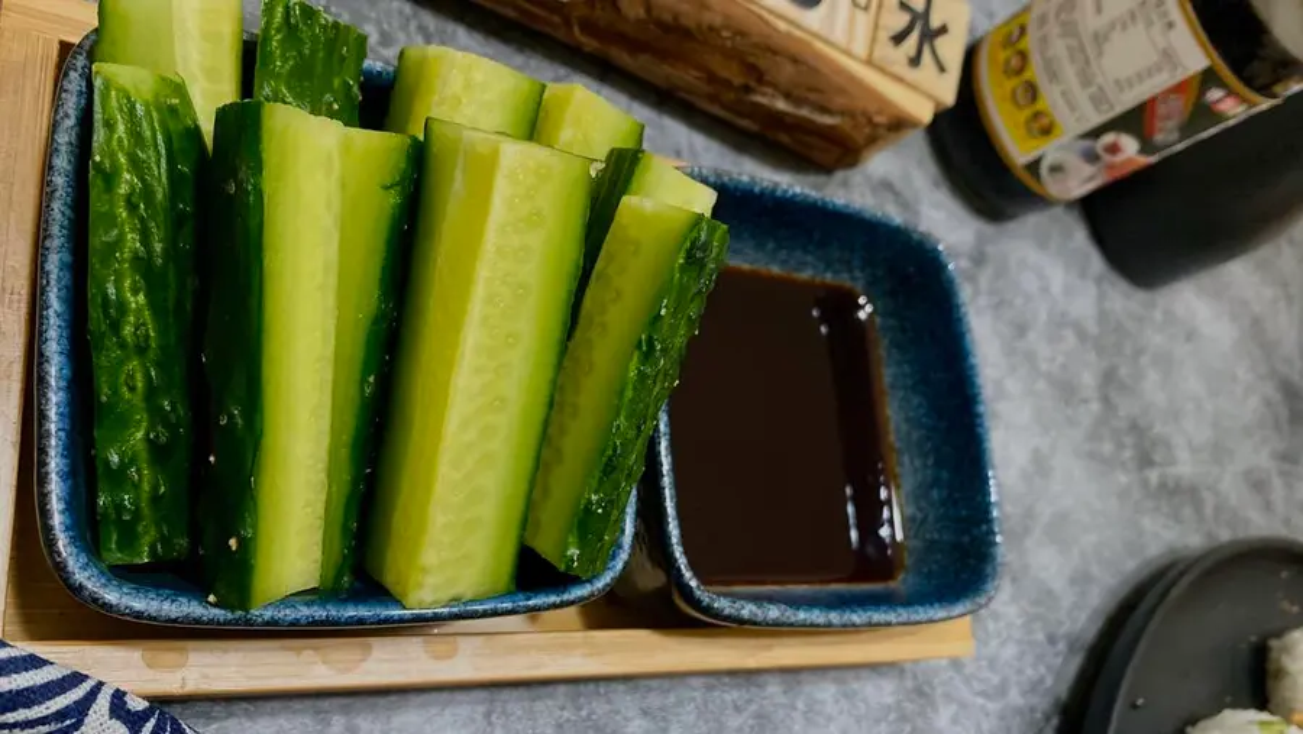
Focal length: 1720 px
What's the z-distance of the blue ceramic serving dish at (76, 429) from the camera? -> about 12.9 in
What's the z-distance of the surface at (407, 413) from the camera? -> about 13.7 in
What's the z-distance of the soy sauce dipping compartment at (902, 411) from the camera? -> about 19.2 in
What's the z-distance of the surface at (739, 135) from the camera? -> about 19.0 in
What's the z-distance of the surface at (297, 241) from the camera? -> about 12.9 in
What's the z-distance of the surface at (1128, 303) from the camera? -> about 22.4 in
